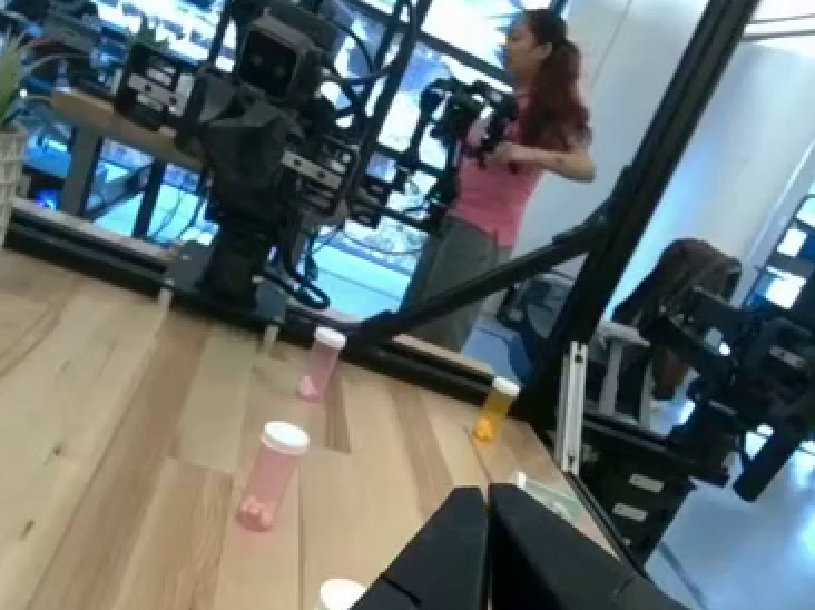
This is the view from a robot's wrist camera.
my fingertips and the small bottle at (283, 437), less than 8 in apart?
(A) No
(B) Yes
A

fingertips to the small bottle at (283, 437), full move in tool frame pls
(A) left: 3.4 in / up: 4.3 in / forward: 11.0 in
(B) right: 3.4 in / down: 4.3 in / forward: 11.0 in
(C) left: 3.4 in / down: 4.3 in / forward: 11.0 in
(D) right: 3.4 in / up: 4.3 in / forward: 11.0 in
C

